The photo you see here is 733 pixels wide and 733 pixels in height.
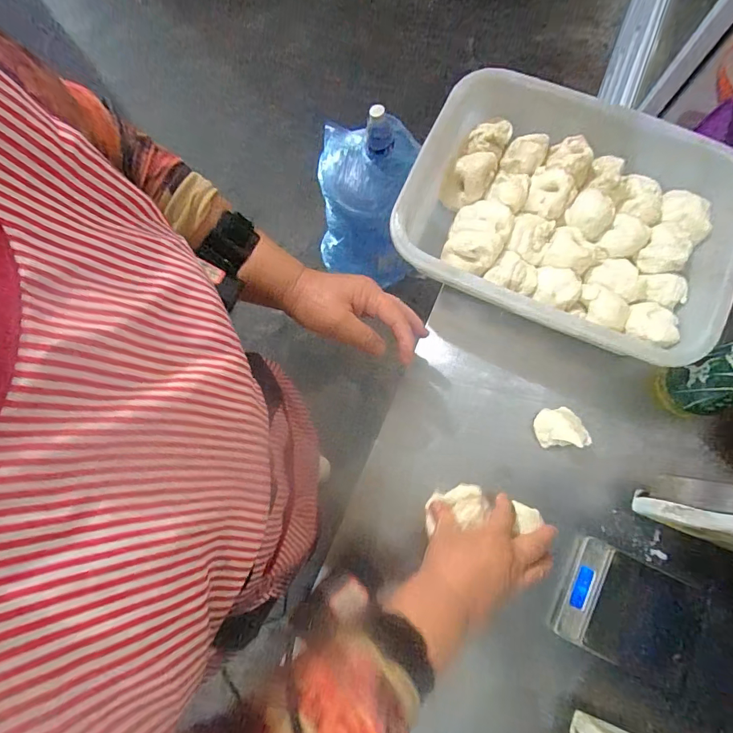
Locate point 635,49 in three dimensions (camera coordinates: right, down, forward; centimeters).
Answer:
(82.6, -96.9, 138.0)

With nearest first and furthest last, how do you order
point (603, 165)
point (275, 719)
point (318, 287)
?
point (275, 719) < point (318, 287) < point (603, 165)

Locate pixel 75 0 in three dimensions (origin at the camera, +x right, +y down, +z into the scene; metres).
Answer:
(-0.919, -1.154, 1.391)

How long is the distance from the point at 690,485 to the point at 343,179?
0.916m

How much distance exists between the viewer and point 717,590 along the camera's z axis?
0.425 m

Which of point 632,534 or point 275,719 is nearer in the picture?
point 275,719

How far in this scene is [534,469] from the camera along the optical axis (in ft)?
1.568

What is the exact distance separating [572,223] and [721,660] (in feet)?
1.522

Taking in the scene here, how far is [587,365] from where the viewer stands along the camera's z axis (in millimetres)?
525

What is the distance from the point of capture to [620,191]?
504 mm

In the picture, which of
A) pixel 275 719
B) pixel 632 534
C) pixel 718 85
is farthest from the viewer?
pixel 718 85

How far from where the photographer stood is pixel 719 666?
0.400m

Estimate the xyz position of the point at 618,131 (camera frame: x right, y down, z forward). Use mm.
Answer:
(286, -266, 507)

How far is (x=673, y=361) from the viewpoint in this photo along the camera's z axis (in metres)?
0.431

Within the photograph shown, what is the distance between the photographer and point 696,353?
1.411 feet

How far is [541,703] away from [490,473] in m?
0.233

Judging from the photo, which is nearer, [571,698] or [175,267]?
[175,267]

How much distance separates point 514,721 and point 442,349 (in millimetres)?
396

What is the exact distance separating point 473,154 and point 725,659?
0.577 meters

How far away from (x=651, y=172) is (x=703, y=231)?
9.5cm

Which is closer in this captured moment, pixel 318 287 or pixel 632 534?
pixel 318 287

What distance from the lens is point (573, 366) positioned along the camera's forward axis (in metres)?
0.531

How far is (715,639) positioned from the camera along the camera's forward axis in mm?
411
